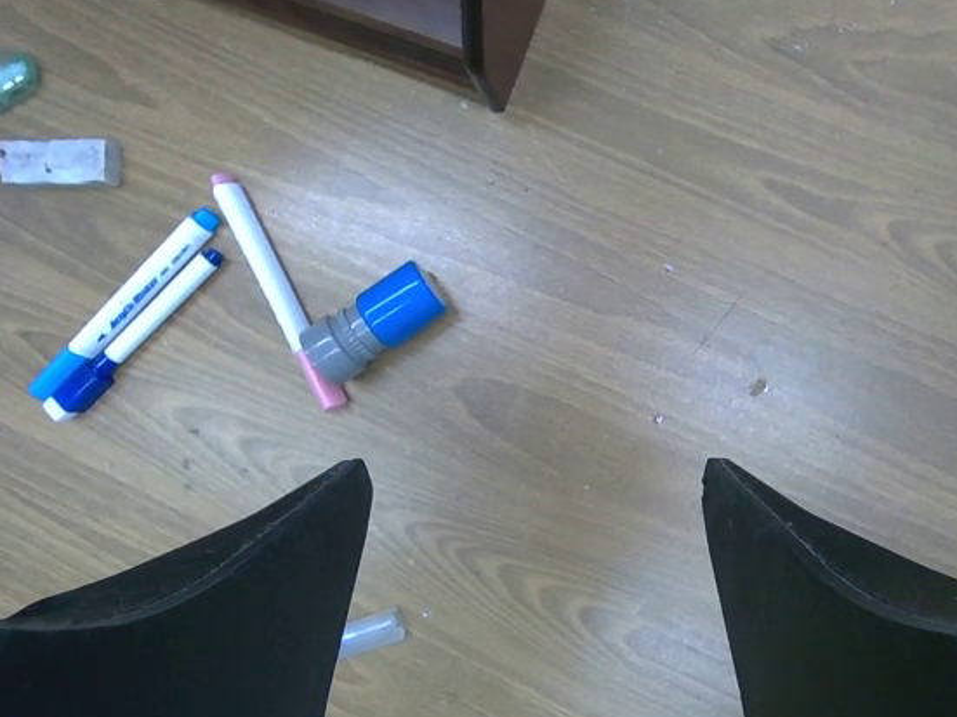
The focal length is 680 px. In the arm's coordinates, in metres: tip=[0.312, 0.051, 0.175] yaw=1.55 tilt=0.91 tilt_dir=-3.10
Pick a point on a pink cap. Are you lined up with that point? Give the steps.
Pink cap: at (330, 394)
Spot straight below the gripper: (578, 442)
Error right in the image ≈ -0.112 m
Error up in the image ≈ 0.023 m
Image right, in the arm's axes = (cos(yaw), sin(yaw)) = (cos(1.55), sin(1.55)) = (0.021, 1.000)
Image up, in the arm's axes = (-sin(yaw), cos(yaw)) = (-1.000, 0.021)
Move = error right · image right + error up · image up = -0.112 · (0.021, 1.000) + 0.023 · (-1.000, 0.021) = (-0.025, -0.112) m
New position = tip + move = (0.312, 0.051) + (-0.025, -0.112) = (0.287, -0.061) m
Length of the move = √((-0.025)² + (-0.112)²) = 0.115 m
Lined up (within 0.02 m)? 0.115 ≥ 0.02, so no
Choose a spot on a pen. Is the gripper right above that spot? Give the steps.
Pen: at (94, 377)
Spot straight below the gripper: (578, 442)
Error right in the image ≈ -0.229 m
Error up in the image ≈ 0.033 m
Image right, in the arm's axes = (cos(yaw), sin(yaw)) = (cos(1.55), sin(1.55)) = (0.021, 1.000)
Image up, in the arm's axes = (-sin(yaw), cos(yaw)) = (-1.000, 0.021)
Move = error right · image right + error up · image up = -0.229 · (0.021, 1.000) + 0.033 · (-1.000, 0.021) = (-0.038, -0.228) m
New position = tip + move = (0.312, 0.051) + (-0.038, -0.228) = (0.274, -0.177) m
Length of the move = √((-0.038)² + (-0.228)²) = 0.231 m
Lined up (within 0.02 m)? 0.231 ≥ 0.02, so no
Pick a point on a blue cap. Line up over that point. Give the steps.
Blue cap: at (403, 302)
Spot straight below the gripper: (578, 442)
Error right in the image ≈ -0.072 m
Error up in the image ≈ 0.062 m
Image right, in the arm's axes = (cos(yaw), sin(yaw)) = (cos(1.55), sin(1.55)) = (0.021, 1.000)
Image up, in the arm's axes = (-sin(yaw), cos(yaw)) = (-1.000, 0.021)
Move = error right · image right + error up · image up = -0.072 · (0.021, 1.000) + 0.062 · (-1.000, 0.021) = (-0.064, -0.071) m
New position = tip + move = (0.312, 0.051) + (-0.064, -0.071) = (0.248, -0.020) m
Length of the move = √((-0.064)² + (-0.071)²) = 0.096 m
Already lined up (within 0.02 m)? 0.096 ≥ 0.02, so no
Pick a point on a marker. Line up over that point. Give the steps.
Marker: at (198, 226)
Spot straight below the gripper: (578, 442)
Error right in the image ≈ -0.175 m
Error up in the image ≈ 0.103 m
Image right, in the arm's axes = (cos(yaw), sin(yaw)) = (cos(1.55), sin(1.55)) = (0.021, 1.000)
Image up, in the arm's axes = (-sin(yaw), cos(yaw)) = (-1.000, 0.021)
Move = error right · image right + error up · image up = -0.175 · (0.021, 1.000) + 0.103 · (-1.000, 0.021) = (-0.107, -0.173) m
New position = tip + move = (0.312, 0.051) + (-0.107, -0.173) = (0.205, -0.122) m
Length of the move = √((-0.107)² + (-0.173)²) = 0.203 m
Already lined up (within 0.02 m)? 0.203 ≥ 0.02, so no
